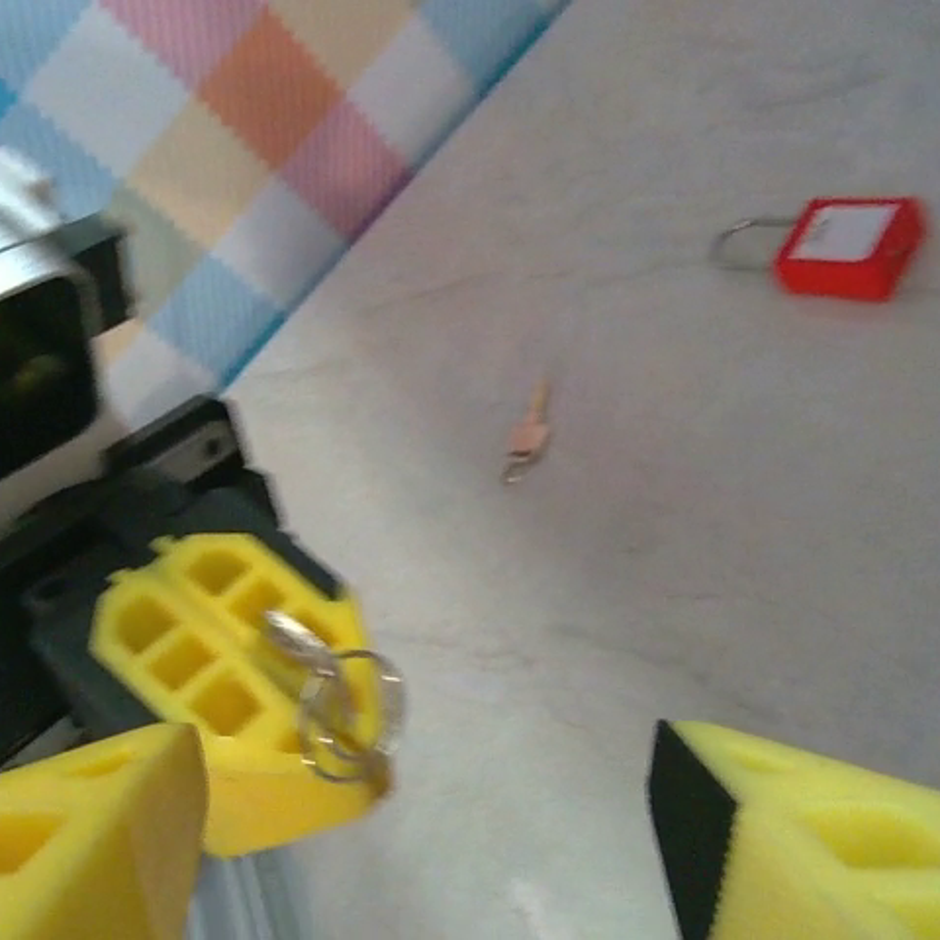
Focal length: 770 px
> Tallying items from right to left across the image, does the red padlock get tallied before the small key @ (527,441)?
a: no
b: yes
b
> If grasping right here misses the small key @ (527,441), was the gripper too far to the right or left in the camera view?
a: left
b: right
a
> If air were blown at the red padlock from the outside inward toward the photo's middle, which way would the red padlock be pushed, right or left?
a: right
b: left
b
